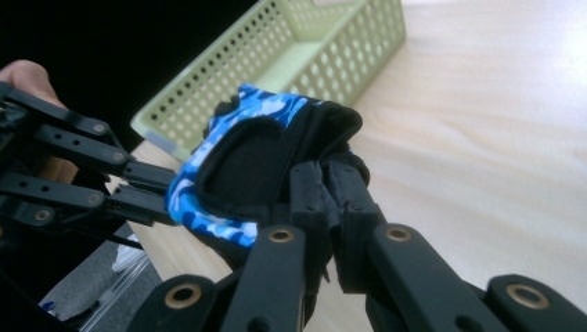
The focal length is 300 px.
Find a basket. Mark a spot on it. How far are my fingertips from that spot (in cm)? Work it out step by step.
Where the fingertips would meet: pixel (316, 183), depth ≈ 11.2 cm
Basket: pixel (302, 47), depth ≈ 46.0 cm
Forward = object depth - fingertip depth = 46.0 - 11.2 = 34.8 cm
Right of the fingertips ≈ 0.6 cm
Down from the fingertips ≈ -18.8 cm
Straight-line distance = sqrt(forward^2 + right^2 + down^2) = sqrt(34.8^2 + 0.6^2 + (-18.8)^2) = 39.6 cm
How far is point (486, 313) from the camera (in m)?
0.046
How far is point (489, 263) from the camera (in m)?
0.176
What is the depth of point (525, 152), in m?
0.206
